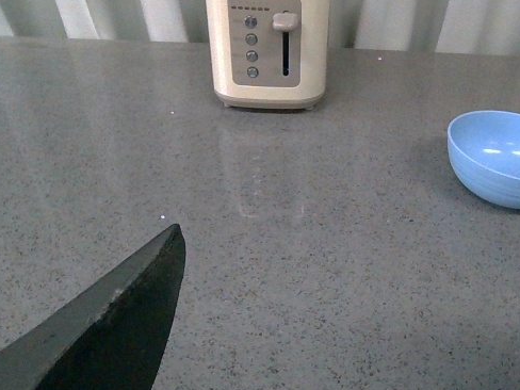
The lateral shift required before the jaws line up with the blue bowl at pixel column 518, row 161 is 20.7 centimeters right.
Counting only the direction the gripper points, the blue bowl is ahead of the jaw tips by 31.2 centimeters.
